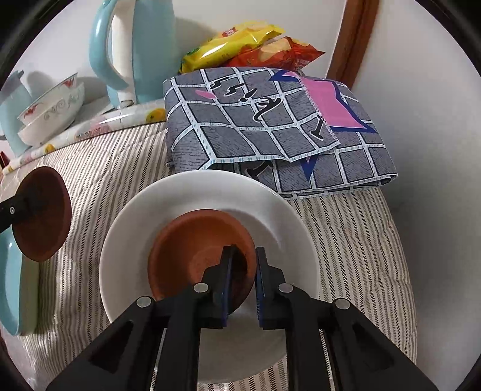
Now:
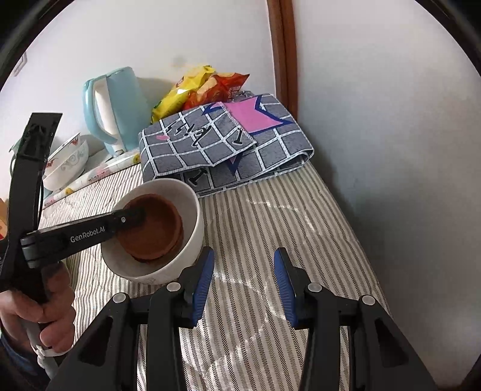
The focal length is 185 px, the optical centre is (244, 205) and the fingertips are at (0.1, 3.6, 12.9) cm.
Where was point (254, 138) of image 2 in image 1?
[336, 137]
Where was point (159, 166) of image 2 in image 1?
[215, 144]
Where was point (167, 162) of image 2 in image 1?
[228, 139]
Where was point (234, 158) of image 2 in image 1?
[311, 157]
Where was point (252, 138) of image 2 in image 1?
[334, 135]
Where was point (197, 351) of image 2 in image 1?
out of view
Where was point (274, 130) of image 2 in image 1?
[359, 135]
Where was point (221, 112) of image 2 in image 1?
[296, 85]
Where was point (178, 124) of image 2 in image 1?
[232, 83]
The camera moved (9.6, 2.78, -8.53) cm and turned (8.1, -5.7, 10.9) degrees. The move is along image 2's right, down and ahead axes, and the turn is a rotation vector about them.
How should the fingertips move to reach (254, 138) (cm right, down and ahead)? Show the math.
Match in image 1: (336, 137)
Lens distortion: too large to triangulate
Depth by eye: about 27.4 cm
Right of the camera: about 1.6 cm
Down from the camera: about -10.3 cm
From the fingertips = (right, down, depth) - fingertips = (1.6, -10.3, 27.4) - (0.1, 3.6, 12.9) = (1.5, -13.9, 14.5) cm
Is that point where the fingertips would close? no
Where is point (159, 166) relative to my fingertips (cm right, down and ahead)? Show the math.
Match in image 1: (215, 144)
Lens distortion: too large to triangulate
Depth by eye: about 21.8 cm
Right of the camera: about -11.0 cm
Down from the camera: about -5.0 cm
From the fingertips = (right, down, depth) - fingertips = (-11.0, -5.0, 21.8) - (0.1, 3.6, 12.9) = (-11.1, -8.6, 8.9) cm
Is that point where the fingertips would close? no
